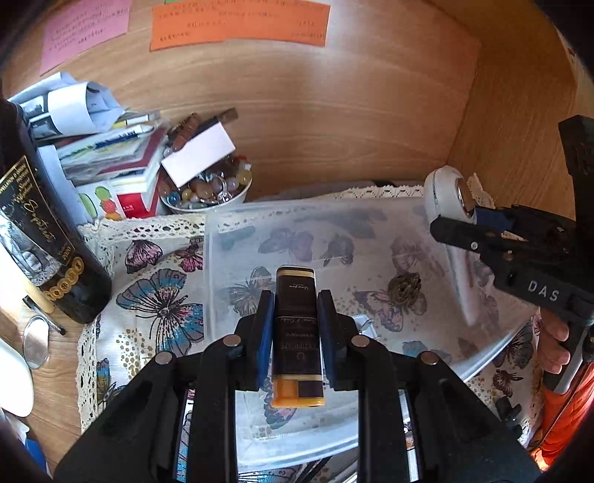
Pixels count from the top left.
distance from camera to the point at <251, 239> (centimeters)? 23 centimeters
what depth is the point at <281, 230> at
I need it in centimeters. 25 centimeters
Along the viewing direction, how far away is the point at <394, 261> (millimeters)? 234 millimeters
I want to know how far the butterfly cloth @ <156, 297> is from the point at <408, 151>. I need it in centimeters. 43 centimeters
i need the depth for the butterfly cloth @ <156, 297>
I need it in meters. 0.17 meters
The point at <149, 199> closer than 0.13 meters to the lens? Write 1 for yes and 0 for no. 0
